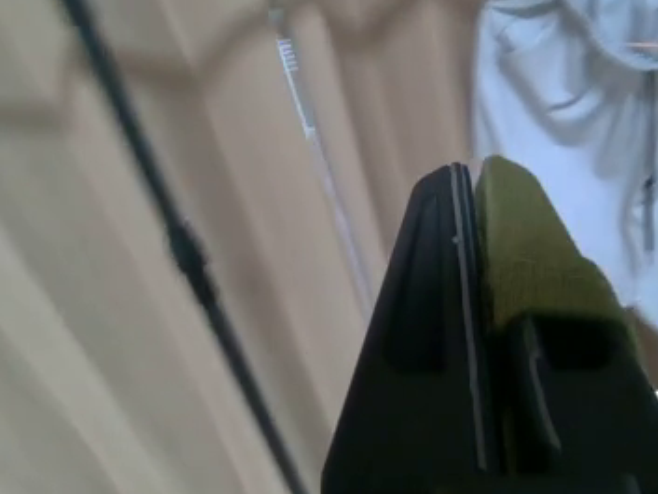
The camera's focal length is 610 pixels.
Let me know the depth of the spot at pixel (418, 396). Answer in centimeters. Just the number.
7.9
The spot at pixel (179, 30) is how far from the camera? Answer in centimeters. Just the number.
74.5
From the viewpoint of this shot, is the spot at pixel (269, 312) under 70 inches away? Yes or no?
Yes.
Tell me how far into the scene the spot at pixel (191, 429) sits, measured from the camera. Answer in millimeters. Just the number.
1078
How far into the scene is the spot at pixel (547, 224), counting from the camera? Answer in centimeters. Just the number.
10.8
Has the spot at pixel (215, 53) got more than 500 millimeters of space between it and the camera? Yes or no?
Yes.
